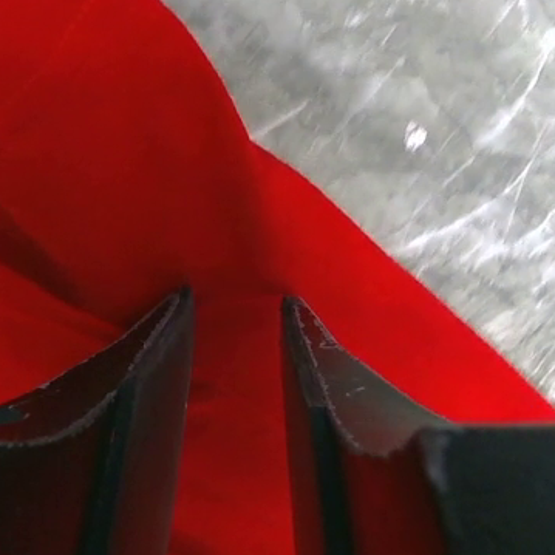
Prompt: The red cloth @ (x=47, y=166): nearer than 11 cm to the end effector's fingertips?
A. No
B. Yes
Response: B

